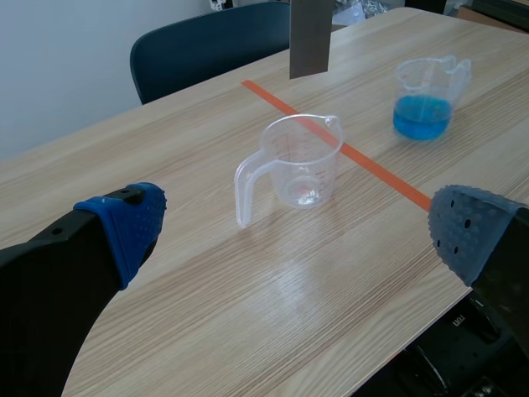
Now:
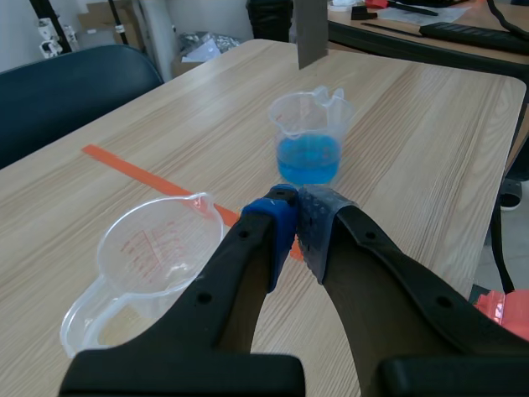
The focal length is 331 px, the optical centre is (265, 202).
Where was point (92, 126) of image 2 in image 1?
[251, 66]
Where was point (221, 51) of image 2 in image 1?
[366, 16]
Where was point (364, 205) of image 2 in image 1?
[459, 161]
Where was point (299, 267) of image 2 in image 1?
[389, 191]
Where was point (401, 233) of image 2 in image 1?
[485, 187]
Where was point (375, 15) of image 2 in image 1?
out of view
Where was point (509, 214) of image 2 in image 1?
out of view
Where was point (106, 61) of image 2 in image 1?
[270, 15]
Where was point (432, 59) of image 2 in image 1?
out of view
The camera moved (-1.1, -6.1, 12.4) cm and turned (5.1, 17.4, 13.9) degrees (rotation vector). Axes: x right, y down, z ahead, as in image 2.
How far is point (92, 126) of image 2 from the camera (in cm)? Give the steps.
In image 1: (251, 66)
Lens distortion: small
Corrected for the turn = (251, 66) rotated by (-5.1, -17.4, -13.9) degrees = (118, 111)
Shift in x = 118 - 92 = 26 px
Pixels from centre = 118 - 265 = -147 px
Depth = (focal length * move right - pixels from centre * move ahead) / shift = (331 * (-1.1) - (-147) * 12.4) / 26 = (-364.1 - (-1822.8)) / 26 = 1458.7 / 26 = 56.1 cm
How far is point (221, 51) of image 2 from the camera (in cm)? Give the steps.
In image 1: (366, 16)
Lens distortion: small
Corrected for the turn = (366, 16) rotated by (-5.1, -17.4, -13.9) degrees = (221, 51)
Shift in x = 221 - 221 = 0 px, too small to triangulate
Depth ~ 219.4 cm
